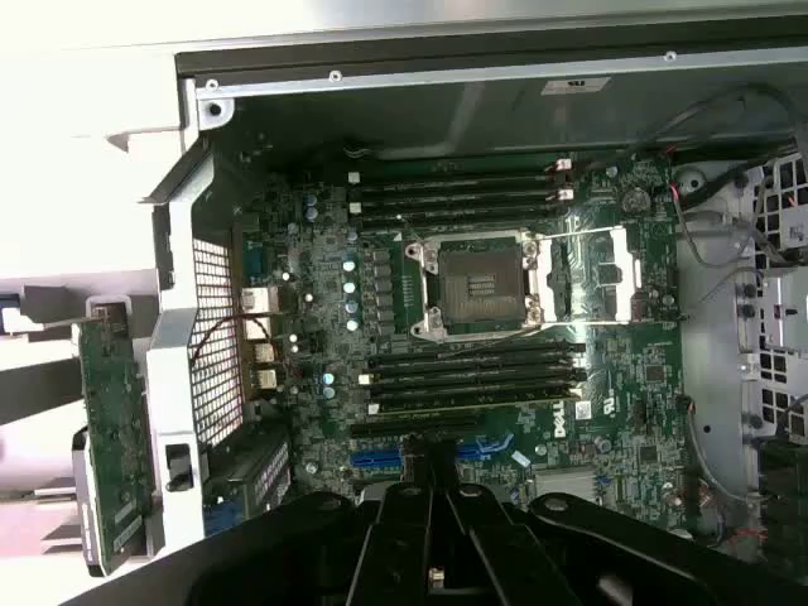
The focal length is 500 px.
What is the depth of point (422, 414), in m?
0.352
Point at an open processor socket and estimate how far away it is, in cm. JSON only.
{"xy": [480, 285], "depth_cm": 34.9}
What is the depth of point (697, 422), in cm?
37.1
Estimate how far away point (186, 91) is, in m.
0.199
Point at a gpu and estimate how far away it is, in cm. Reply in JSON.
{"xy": [112, 428], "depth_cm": 30.5}
